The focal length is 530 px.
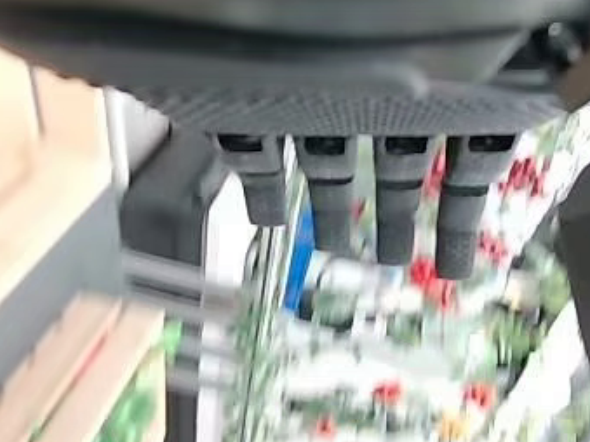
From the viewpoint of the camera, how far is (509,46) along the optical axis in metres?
0.057

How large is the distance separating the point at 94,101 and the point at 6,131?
0.288 ft

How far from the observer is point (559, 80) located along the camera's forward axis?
0.203ft

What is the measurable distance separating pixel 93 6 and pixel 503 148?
8.8 centimetres

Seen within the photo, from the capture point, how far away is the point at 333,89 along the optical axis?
0.216 ft

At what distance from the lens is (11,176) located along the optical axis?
0.551m

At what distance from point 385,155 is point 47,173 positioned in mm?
484

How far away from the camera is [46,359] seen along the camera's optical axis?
744 millimetres

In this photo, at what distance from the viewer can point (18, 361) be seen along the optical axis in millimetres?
721

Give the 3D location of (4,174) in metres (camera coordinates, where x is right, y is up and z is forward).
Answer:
(-0.270, 0.040, 0.551)

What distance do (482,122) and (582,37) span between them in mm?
23

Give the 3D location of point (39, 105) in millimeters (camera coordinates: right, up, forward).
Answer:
(-218, 97, 513)

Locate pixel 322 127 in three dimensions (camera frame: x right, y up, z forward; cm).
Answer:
(0.5, 1.5, 8.8)

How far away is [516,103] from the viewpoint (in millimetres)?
70

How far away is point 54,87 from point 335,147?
431 mm

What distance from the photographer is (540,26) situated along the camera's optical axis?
5.5 centimetres

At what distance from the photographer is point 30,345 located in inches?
29.34
